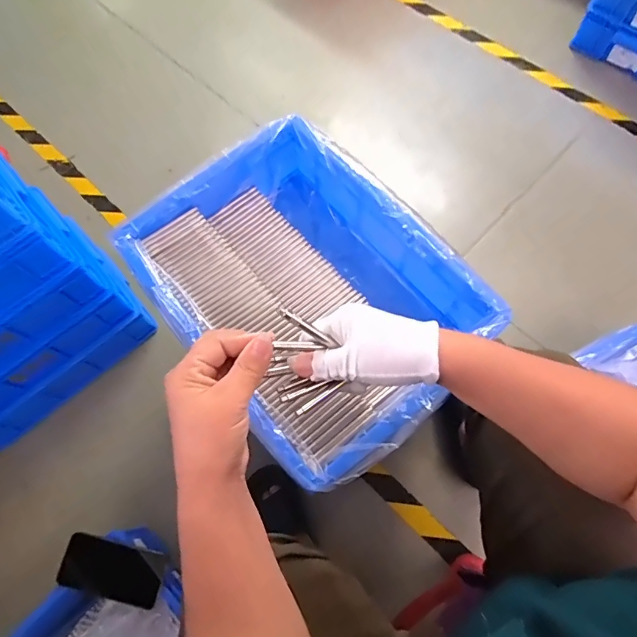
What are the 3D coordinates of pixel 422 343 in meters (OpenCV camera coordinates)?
(0.078, 0.019, 0.329)

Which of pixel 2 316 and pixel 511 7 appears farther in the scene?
pixel 511 7

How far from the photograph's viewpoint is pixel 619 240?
3.658 ft

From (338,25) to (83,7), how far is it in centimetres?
67.1

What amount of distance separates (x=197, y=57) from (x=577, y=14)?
100.4 cm

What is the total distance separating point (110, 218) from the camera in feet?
3.41

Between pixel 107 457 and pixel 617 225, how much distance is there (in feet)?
4.39

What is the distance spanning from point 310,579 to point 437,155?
3.301ft

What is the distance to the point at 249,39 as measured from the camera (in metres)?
1.25

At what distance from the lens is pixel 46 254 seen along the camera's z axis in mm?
626

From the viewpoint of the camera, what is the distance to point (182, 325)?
0.49 meters

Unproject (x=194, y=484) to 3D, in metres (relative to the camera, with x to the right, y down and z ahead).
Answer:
(-0.085, 0.114, 0.302)

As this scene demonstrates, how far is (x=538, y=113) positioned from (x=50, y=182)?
1228 mm

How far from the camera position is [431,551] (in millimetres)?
779

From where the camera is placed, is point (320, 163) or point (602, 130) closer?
point (320, 163)

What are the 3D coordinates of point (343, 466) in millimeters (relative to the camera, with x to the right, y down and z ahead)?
(25, 152, 451)

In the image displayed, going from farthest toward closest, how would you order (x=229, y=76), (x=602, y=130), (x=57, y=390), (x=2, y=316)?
(x=229, y=76)
(x=602, y=130)
(x=57, y=390)
(x=2, y=316)

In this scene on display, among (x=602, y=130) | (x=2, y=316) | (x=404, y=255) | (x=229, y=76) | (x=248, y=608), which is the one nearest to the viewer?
(x=248, y=608)

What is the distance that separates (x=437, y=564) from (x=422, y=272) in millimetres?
535

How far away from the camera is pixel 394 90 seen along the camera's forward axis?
1181 millimetres

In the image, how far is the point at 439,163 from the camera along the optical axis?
3.639 ft

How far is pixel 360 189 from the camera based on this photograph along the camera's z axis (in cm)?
57.0

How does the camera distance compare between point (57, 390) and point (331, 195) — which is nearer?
point (331, 195)
